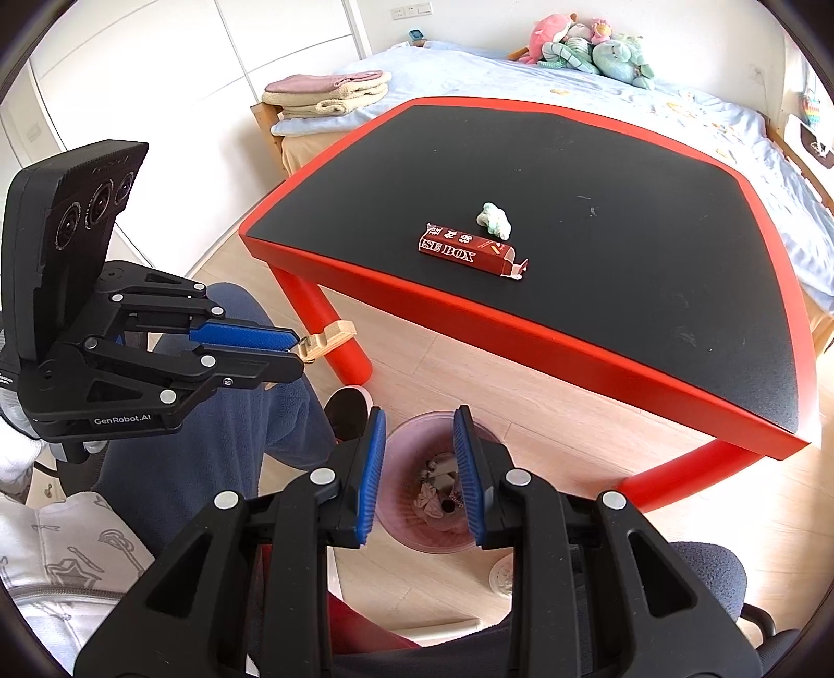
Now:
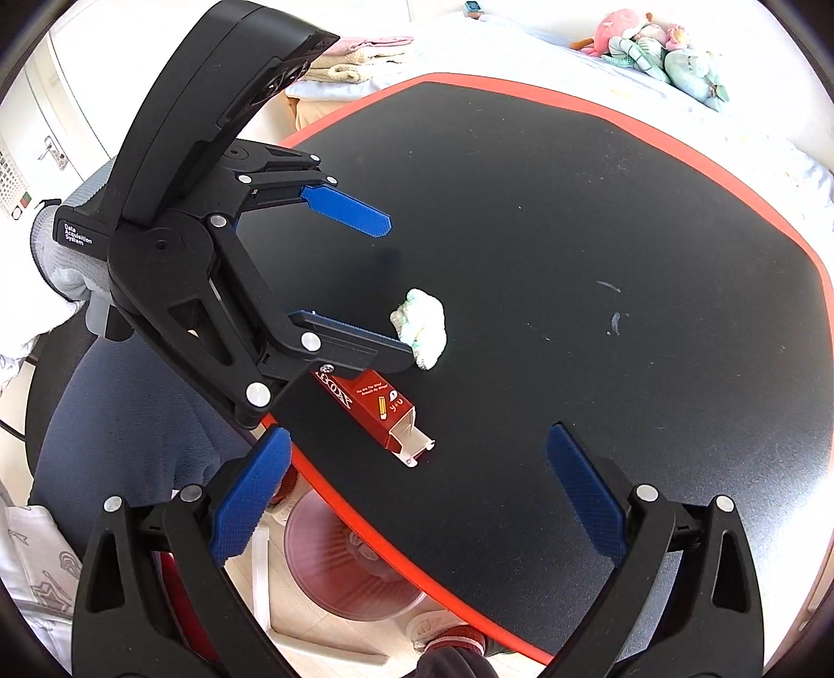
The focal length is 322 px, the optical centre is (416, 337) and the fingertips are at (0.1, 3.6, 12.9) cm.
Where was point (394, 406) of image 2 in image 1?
[501, 248]
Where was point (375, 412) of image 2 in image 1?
[493, 252]
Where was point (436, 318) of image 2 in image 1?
[503, 217]
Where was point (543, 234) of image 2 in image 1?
[537, 181]
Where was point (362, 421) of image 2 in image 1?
[481, 265]
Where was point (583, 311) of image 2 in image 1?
[573, 209]
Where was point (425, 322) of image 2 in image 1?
[499, 216]
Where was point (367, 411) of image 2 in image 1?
[487, 253]
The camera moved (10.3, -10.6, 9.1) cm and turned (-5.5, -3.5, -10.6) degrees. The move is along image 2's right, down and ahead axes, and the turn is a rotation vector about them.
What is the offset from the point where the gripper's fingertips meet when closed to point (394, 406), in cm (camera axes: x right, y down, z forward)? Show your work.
Match in image 1: (501, 248)
Lens distortion: small
Without the rotation = (501, 248) rotated by (5.5, 3.5, 10.6) degrees = (544, 232)
Parallax in y = 232 - 406 = -174 px
Pixels from centre = 232 - 337 = -105 px
Depth = (focal length × move down - pixels from centre × move ahead) / parallax = (322 × (-10.6) - (-105) × 9.1) / (-174) = (-3413.2 - (-955.5)) / (-174) = -2457.7 / (-174) = 14.1 cm
Right of the camera = (x - centre x) × depth / focal length = (394 - 416) × 14.1 / 322 = -1.0 cm
Down from the camera = (y - centre y) × depth / focal length = (406 - 337) × 14.1 / 322 = 3.0 cm
From the fingertips = (right, down, depth) - fingertips = (-1.0, 3.0, 14.1) - (0.1, 3.6, 12.9) = (-1.1, -0.6, 1.2) cm
Between the fingers? maybe
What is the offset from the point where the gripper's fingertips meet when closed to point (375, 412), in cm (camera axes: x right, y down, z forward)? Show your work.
Match in image 1: (493, 252)
Lens distortion: small
Without the rotation = (493, 252) rotated by (5.5, 3.5, 10.6) degrees = (535, 235)
Parallax in y = 235 - 412 = -177 px
Pixels from centre = 235 - 337 = -102 px
Depth = (focal length × move down - pixels from centre × move ahead) / parallax = (322 × (-10.6) - (-102) × 9.1) / (-177) = (-3413.2 - (-928.2)) / (-177) = -2485 / (-177) = 14.0 cm
Right of the camera = (x - centre x) × depth / focal length = (375 - 416) × 14.0 / 322 = -1.8 cm
Down from the camera = (y - centre y) × depth / focal length = (412 - 337) × 14.0 / 322 = 3.3 cm
From the fingertips = (right, down, depth) - fingertips = (-1.8, 3.3, 14.0) - (0.1, 3.6, 12.9) = (-1.9, -0.3, 1.1) cm
Between the fingers? maybe
